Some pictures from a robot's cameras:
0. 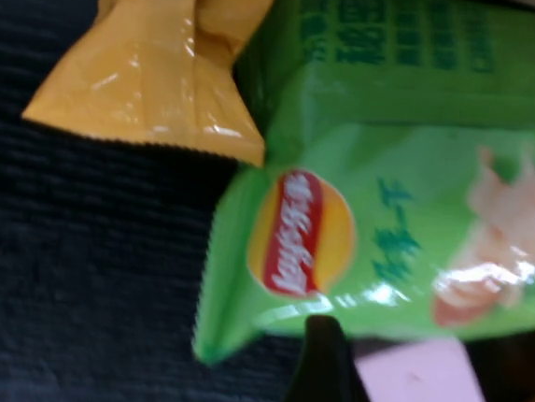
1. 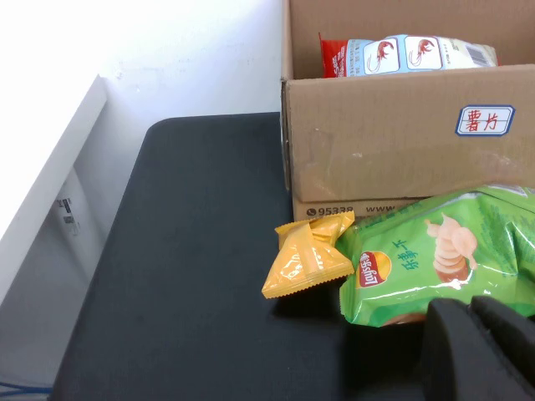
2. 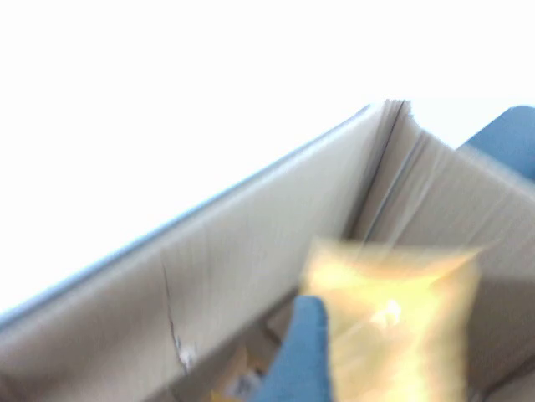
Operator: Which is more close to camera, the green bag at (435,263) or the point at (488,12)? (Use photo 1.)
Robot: green bag at (435,263)
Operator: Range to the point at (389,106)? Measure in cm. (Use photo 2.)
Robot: 31.4
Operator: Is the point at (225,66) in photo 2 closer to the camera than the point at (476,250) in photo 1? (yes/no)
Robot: yes
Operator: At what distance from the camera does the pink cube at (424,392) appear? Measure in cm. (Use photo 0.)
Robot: 23.3
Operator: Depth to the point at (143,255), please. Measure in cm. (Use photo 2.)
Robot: 22.0
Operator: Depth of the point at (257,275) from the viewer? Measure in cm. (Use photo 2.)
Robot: 32.6
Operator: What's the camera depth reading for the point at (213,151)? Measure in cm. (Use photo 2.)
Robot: 23.1
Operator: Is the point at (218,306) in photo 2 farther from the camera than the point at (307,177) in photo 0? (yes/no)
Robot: yes
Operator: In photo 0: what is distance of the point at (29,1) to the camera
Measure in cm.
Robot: 18.4
